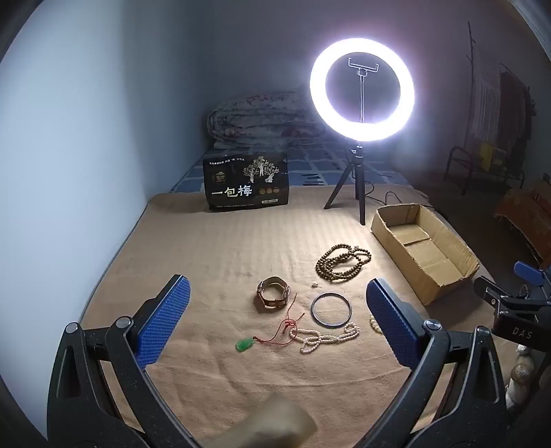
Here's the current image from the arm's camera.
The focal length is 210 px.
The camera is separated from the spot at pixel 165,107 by 26.5 inches.
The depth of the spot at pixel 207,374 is 9.0 inches.
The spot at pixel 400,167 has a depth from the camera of 68.1 inches.
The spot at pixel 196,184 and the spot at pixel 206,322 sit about 24.3 inches from each other.
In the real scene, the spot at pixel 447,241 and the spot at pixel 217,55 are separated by 65.0 inches, point to point.
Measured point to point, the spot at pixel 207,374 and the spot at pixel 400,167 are 82.4 inches apart.
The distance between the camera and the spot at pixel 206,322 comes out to 11.9 inches.
